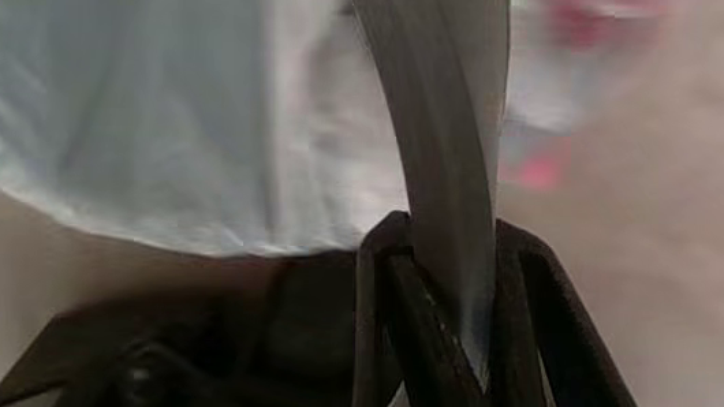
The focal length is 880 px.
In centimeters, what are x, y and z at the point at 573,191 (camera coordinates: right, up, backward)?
(13.6, 0.7, -56.6)

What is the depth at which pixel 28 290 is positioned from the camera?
749mm

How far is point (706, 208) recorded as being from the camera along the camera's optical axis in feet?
1.795

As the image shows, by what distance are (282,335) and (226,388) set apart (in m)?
0.070

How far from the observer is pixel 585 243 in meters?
0.592

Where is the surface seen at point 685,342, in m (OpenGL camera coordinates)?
(0.235, -0.101, -0.625)

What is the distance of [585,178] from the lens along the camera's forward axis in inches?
21.92

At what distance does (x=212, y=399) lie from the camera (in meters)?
0.481

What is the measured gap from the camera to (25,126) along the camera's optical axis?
0.264 metres

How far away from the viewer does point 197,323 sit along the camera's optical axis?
61.8 cm

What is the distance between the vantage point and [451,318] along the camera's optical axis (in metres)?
0.110

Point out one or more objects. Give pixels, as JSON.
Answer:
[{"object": "hoop", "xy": [452, 59]}]
